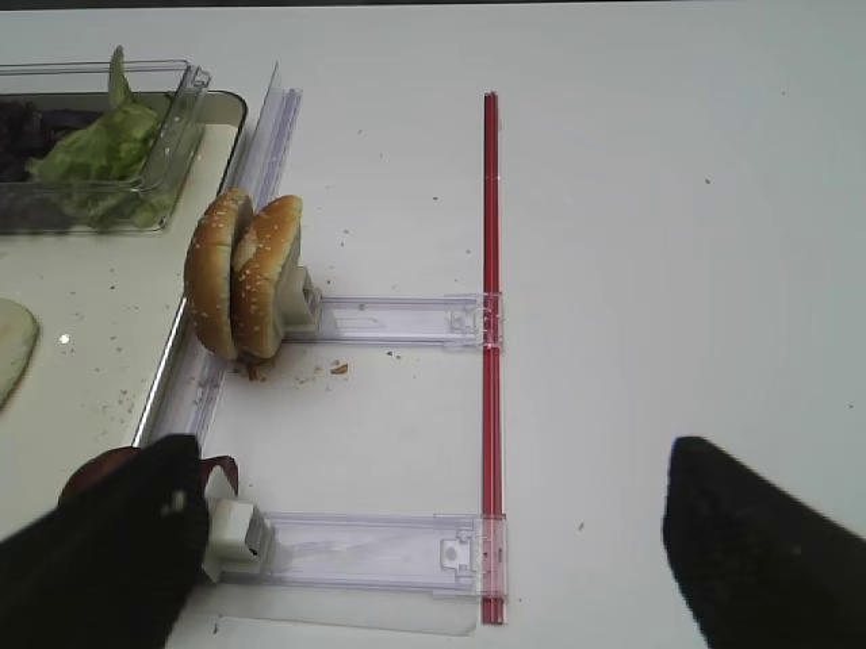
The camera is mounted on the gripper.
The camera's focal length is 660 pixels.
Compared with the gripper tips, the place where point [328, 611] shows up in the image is lower.
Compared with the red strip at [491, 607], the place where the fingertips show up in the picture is higher.
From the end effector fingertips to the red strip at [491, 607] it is 22.2 centimetres.
